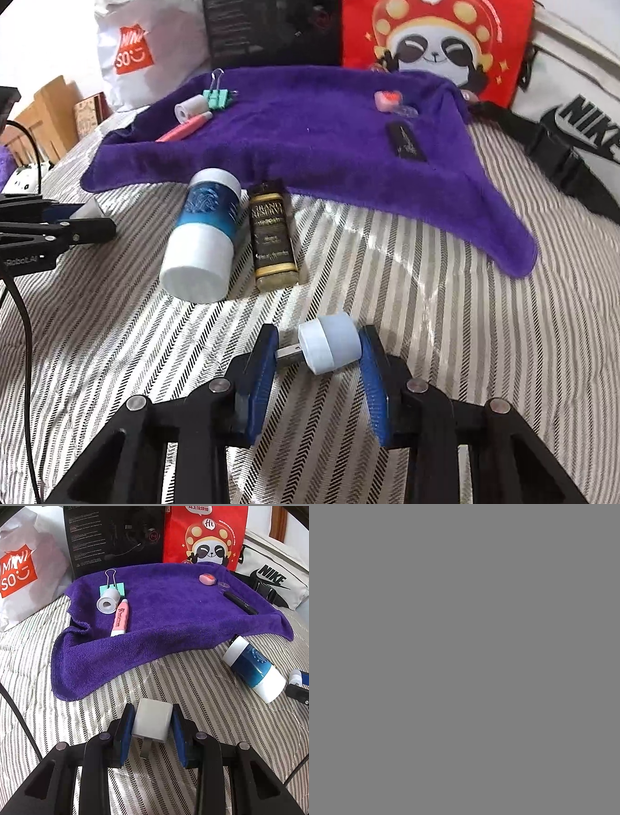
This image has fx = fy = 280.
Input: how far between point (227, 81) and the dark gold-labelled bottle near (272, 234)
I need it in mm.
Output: 295 mm
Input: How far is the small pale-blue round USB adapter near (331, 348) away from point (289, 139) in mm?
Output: 189 mm
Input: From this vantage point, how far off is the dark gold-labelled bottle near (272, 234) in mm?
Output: 155 mm
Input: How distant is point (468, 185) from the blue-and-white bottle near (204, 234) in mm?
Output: 145 mm
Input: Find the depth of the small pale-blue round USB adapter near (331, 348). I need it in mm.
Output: 101 mm
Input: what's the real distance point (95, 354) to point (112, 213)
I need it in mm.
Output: 130 mm
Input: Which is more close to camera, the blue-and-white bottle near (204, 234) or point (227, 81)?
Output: The blue-and-white bottle near (204, 234)
